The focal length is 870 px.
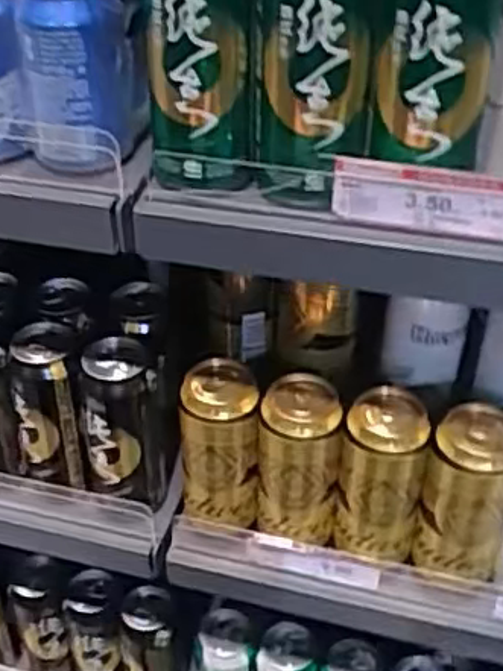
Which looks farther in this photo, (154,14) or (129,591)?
(129,591)

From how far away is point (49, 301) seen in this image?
774 mm

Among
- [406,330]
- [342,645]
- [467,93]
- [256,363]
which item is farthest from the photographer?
[342,645]

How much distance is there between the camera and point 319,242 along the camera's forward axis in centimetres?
51.0

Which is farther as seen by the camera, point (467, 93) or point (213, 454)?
point (213, 454)

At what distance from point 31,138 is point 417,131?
0.785 feet

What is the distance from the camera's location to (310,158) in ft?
1.637

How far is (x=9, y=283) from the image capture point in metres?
0.791

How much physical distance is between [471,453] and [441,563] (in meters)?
0.119

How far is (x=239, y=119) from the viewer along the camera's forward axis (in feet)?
1.663

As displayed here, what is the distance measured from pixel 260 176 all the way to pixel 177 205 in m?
0.058

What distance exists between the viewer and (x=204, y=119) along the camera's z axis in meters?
0.505

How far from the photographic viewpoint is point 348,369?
2.374ft

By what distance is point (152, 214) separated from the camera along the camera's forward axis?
1.778ft

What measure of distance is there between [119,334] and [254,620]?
1.214ft

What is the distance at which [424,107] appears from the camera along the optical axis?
0.464 metres

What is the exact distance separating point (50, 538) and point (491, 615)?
1.270 feet

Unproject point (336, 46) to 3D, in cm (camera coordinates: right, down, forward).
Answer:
(4.5, -15.4, 46.2)

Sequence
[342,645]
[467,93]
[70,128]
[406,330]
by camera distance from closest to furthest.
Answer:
[467,93] < [70,128] < [406,330] < [342,645]

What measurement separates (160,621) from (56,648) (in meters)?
0.157

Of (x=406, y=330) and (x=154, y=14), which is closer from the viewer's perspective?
(x=154, y=14)

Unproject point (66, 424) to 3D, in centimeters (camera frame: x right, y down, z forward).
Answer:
(-15.9, 7.6, 73.8)

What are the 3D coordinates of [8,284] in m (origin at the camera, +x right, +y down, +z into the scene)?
(-0.224, -0.047, 0.789)
